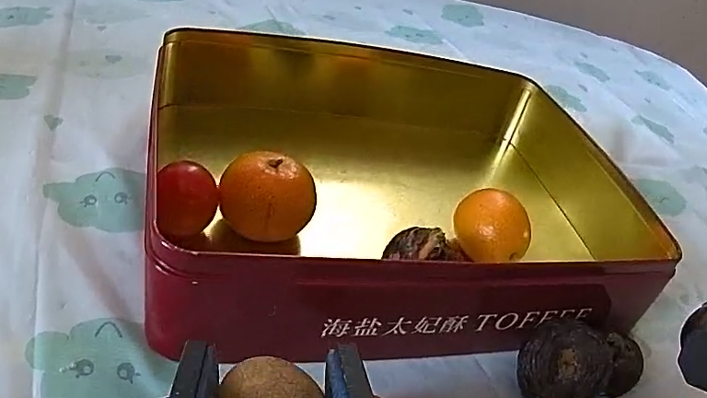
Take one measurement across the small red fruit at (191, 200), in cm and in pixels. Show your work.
Real size ≈ 2.6 cm
Endpoints: (156, 200), (218, 200)
Size in pixels = 218 − 156 = 62 px
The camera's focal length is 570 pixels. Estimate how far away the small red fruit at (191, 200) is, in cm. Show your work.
Depth = focal length × real size / size in pixels = 570 × 2.6 / 62 = 23.9 cm
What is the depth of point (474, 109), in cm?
35.3
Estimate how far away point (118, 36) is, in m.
0.40
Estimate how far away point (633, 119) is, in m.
0.47
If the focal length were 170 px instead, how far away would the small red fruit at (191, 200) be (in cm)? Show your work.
Depth = focal length × real size / size in pixels = 170 × 2.6 / 62 = 7.1 cm
